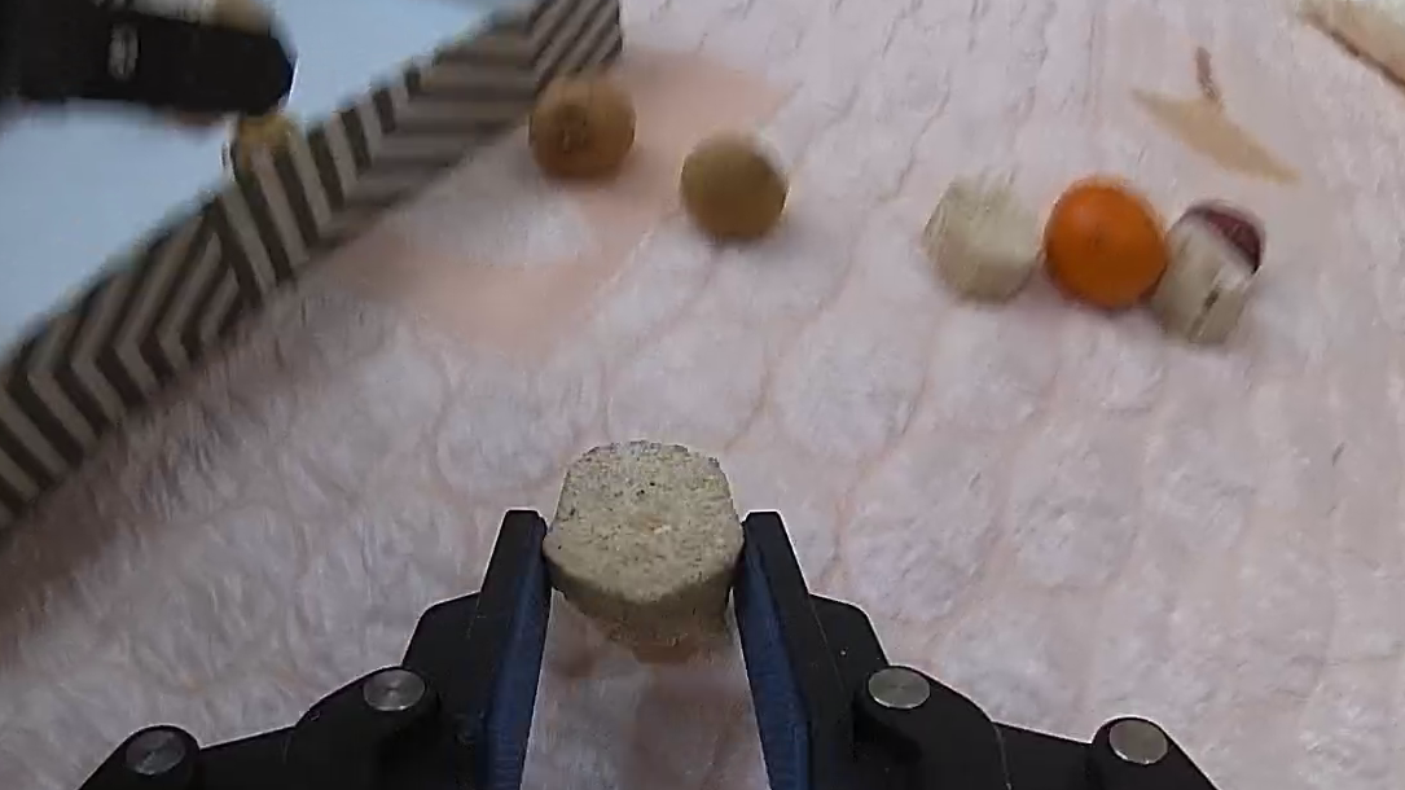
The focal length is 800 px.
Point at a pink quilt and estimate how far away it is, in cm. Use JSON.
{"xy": [1084, 517], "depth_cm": 14.0}
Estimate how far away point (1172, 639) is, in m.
0.12
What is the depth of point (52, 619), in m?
0.13
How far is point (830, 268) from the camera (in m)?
0.19
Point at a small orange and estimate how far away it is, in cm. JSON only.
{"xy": [1106, 242], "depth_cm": 16.6}
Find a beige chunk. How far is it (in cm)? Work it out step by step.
Location: (645, 535)
Endpoints: (620, 637), (667, 444)
Size in pixels = √((667 − 620)² + (637 − 444)²) = 199 px
Real size ≈ 3.0 cm
Distance from the camera = focal length × real size / size in pixels = 800 × 3.0 / 199 = 12.1 cm
